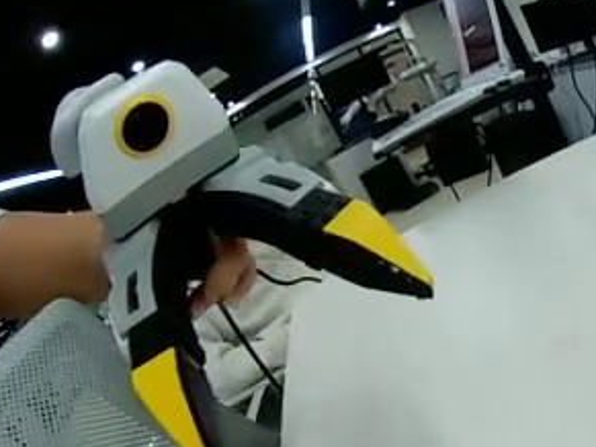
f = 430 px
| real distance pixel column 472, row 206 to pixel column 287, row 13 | 4.36m |
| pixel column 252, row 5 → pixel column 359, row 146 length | 1.81m |
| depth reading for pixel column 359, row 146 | 3.71m |
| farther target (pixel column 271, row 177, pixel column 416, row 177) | Pixel column 416, row 177 |
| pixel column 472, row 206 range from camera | 0.48m |
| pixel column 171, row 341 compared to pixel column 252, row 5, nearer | Pixel column 171, row 341 |
